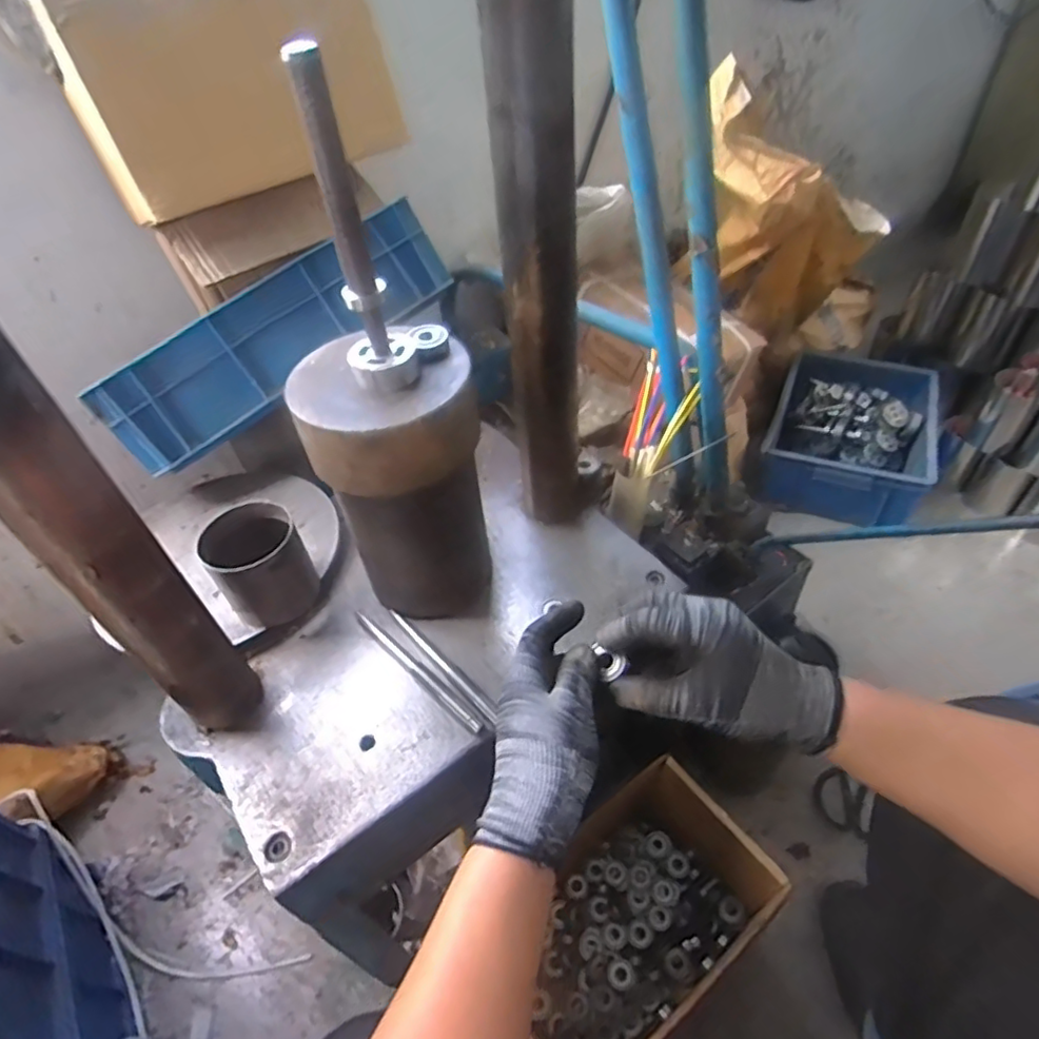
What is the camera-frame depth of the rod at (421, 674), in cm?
59.2
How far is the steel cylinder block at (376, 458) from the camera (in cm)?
58.3
